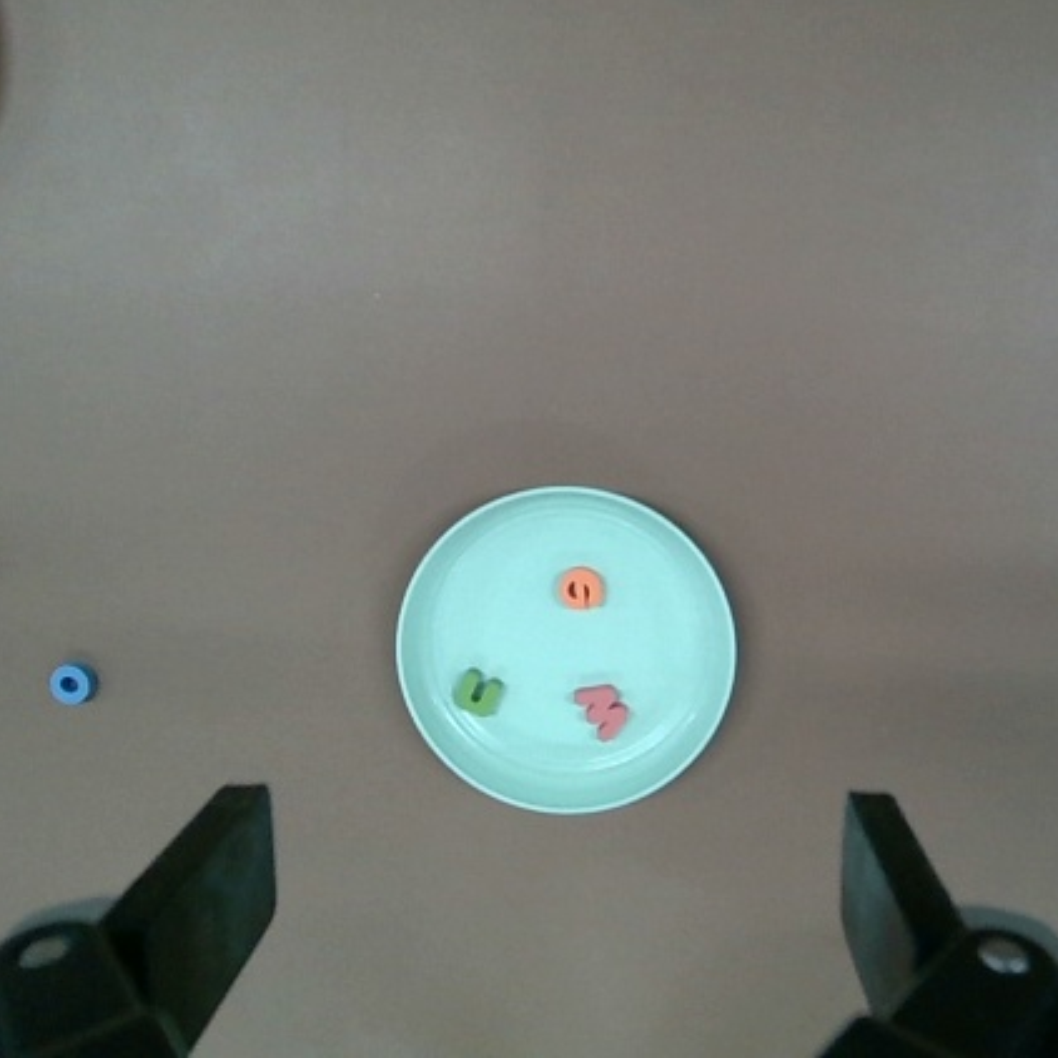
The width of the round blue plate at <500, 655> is 19.8 centimeters.
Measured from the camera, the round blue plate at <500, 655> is 58.8 centimeters away.
